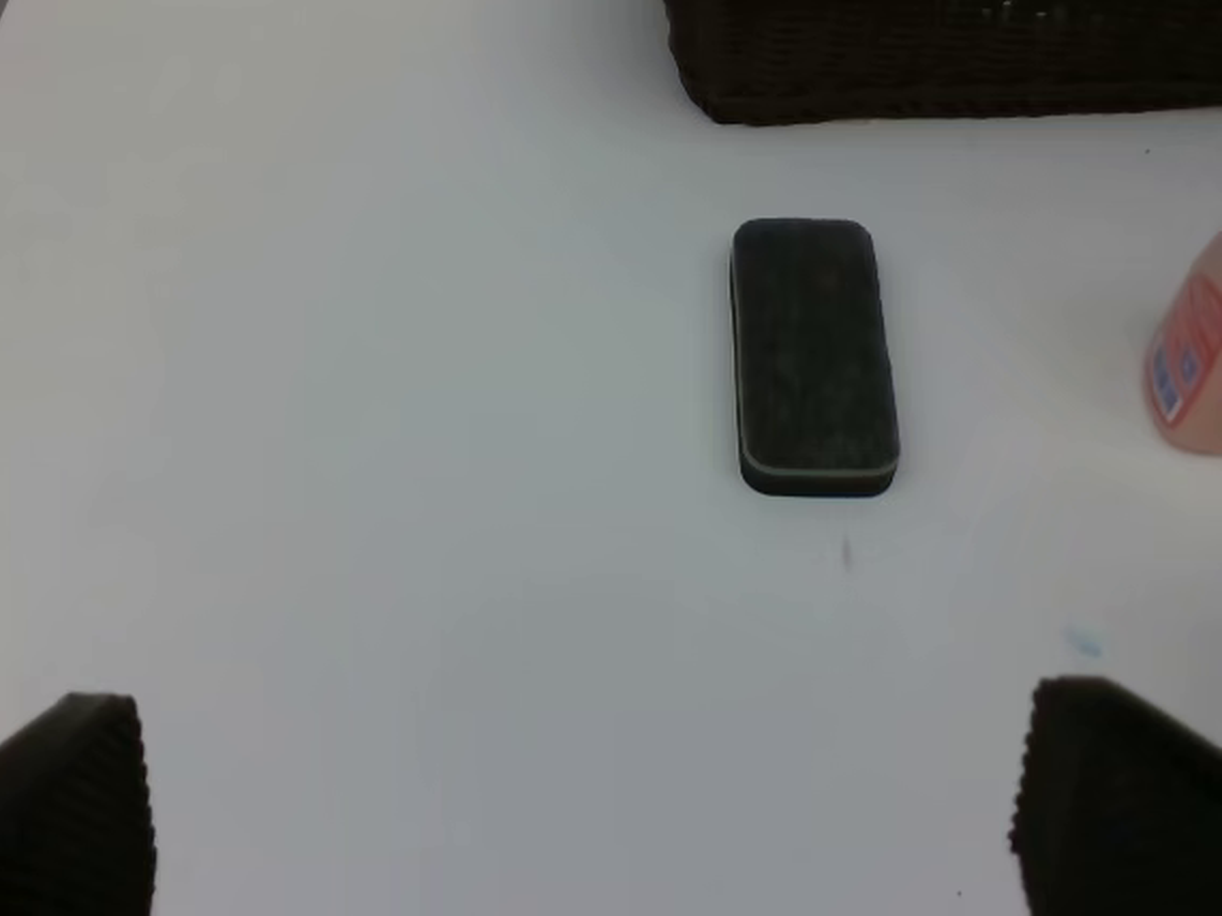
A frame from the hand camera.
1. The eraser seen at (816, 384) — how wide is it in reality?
Best guess: 5.1 cm.
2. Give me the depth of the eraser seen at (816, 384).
About 43.1 cm from the camera.
